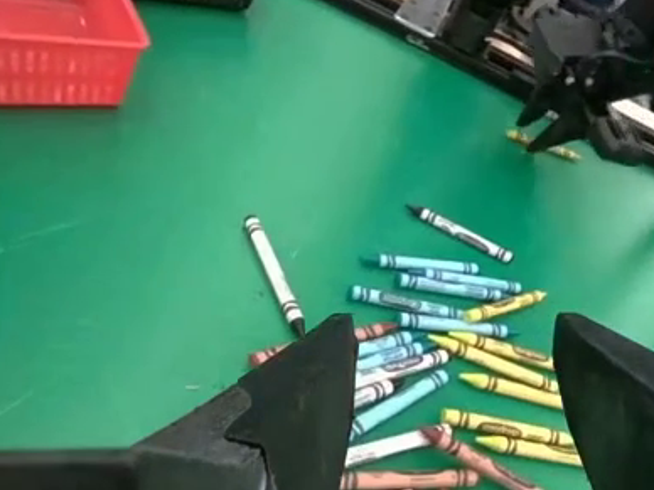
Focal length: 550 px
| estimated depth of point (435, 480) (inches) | 10.6 |
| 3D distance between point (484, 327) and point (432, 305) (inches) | 1.5 |
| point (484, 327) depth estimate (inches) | 13.9 |
